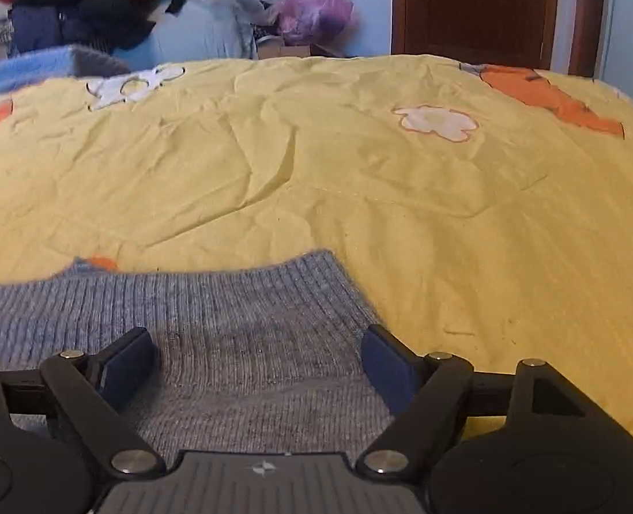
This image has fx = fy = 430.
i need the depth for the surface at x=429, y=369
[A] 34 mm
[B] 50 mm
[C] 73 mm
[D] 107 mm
D
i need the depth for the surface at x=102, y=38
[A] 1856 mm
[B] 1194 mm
B
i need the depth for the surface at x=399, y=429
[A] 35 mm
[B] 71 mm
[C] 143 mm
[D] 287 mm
B
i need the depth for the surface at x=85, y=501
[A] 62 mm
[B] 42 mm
B
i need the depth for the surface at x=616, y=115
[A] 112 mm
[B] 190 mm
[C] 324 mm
C
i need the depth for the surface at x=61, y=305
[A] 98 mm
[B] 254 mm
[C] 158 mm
C
